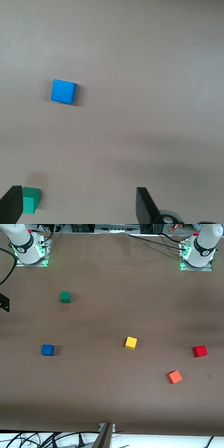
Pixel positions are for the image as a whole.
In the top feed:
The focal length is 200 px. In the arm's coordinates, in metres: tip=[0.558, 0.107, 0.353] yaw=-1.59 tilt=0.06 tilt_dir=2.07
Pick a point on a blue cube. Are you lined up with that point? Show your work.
Blue cube: at (64, 92)
Where the gripper would land: (95, 124)
Error right in the picture: about -0.072 m
Error up in the picture: about 0.085 m
Picture right, in the arm's axes = (cos(yaw), sin(yaw)) = (cos(-1.59), sin(-1.59)) = (-0.019, -1.000)
Picture up, in the arm's axes = (-sin(yaw), cos(yaw)) = (1.000, -0.019)
Move = error right * picture right + error up * picture up = -0.072 * (-0.019, -1.000) + 0.085 * (1.000, -0.019) = (0.086, 0.070) m
New position = tip + move = (0.558, 0.107) + (0.086, 0.070) = (0.644, 0.177) m
Length of the move = sqrt(0.086^2 + 0.070^2) = 0.111 m
Lined up (within 0.02 m)? 0.111 >= 0.02, so no
